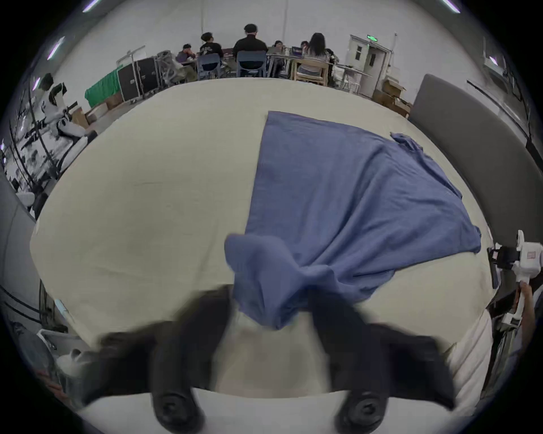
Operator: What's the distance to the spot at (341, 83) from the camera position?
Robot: about 317.3 centimetres
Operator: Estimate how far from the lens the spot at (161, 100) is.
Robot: about 58.9 centimetres
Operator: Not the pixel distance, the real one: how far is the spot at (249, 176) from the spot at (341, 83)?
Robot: about 512.4 centimetres
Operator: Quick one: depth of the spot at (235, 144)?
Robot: about 29.4 centimetres
